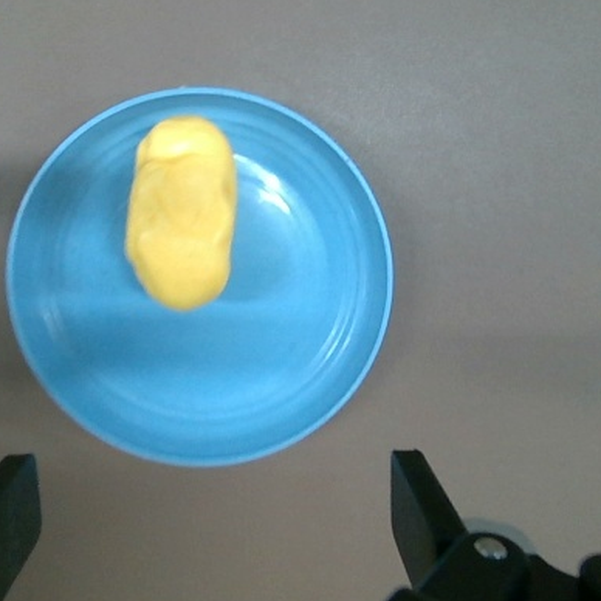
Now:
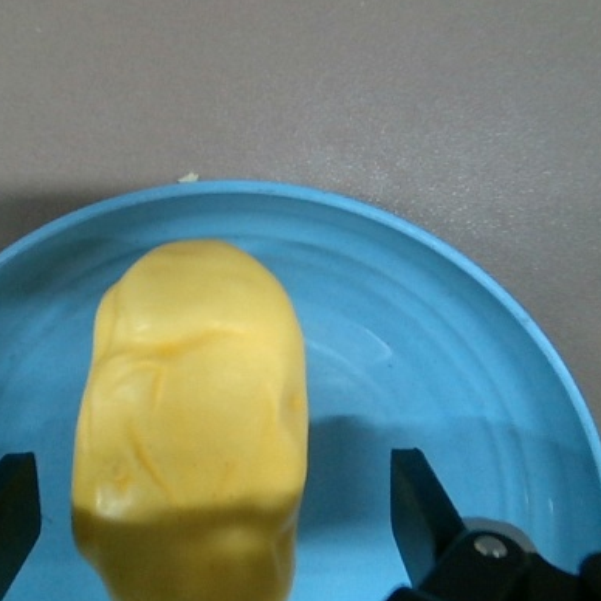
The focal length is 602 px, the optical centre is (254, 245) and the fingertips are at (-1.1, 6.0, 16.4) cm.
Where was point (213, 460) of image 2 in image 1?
[191, 208]
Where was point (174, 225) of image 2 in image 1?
[174, 111]
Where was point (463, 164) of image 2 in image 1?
[330, 83]
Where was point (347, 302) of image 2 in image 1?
[264, 156]
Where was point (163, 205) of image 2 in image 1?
[169, 100]
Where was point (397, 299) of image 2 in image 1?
[290, 155]
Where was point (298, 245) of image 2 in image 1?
[238, 124]
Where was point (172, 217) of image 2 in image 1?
[173, 107]
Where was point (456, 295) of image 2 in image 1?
[318, 151]
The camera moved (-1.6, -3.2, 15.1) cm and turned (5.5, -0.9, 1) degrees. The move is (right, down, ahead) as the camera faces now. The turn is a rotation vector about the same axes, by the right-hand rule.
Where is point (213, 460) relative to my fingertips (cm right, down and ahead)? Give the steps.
Match in image 1: (191, 208)
Lens distortion: small
Corrected for the turn = (191, 208) rotated by (-5.5, 0.9, -1) degrees = (200, 267)
Parallax in y = 267 - 460 = -193 px
Pixels from centre = 267 - 245 = 22 px
Depth = (focal length * move down - pixels from centre * move ahead) / parallax = (602 * (-3.2) - 22 * 15.1) / (-193) = (-1926.4 - 332.2) / (-193) = -2258.6 / (-193) = 11.7 cm
Right of the camera = (x - centre x) * depth / focal length = (213 - 254) * 11.7 / 602 = -0.8 cm
Down from the camera = (y - centre y) * depth / focal length = (460 - 245) * 11.7 / 602 = 4.2 cm
From the fingertips = (right, down, depth) - fingertips = (-0.8, 4.2, 11.7) - (-1.1, 6.0, 16.4) = (0.3, -1.8, -4.7) cm
Would closing now pinch that exact spot? no
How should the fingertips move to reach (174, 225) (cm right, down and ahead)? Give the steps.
Match in image 1: (174, 111)
Lens distortion: small
Corrected for the turn = (174, 111) rotated by (-5.5, 0.9, -1) degrees = (183, 172)
Parallax in y = 172 - 225 = -53 px
Pixels from centre = 172 - 245 = -73 px
Depth = (focal length * move down - pixels from centre * move ahead) / parallax = (602 * (-3.2) - (-73) * 15.1) / (-53) = (-1926.4 - (-1102.3)) / (-53) = -824.1 / (-53) = 15.5 cm
Right of the camera = (x - centre x) * depth / focal length = (174 - 254) * 15.5 / 602 = -2.1 cm
Down from the camera = (y - centre y) * depth / focal length = (225 - 245) * 15.5 / 602 = -0.5 cm
From the fingertips = (right, down, depth) - fingertips = (-2.1, -0.5, 15.5) - (-1.1, 6.0, 16.4) = (-1.0, -6.5, -0.9) cm
Would closing now pinch that exact spot? no
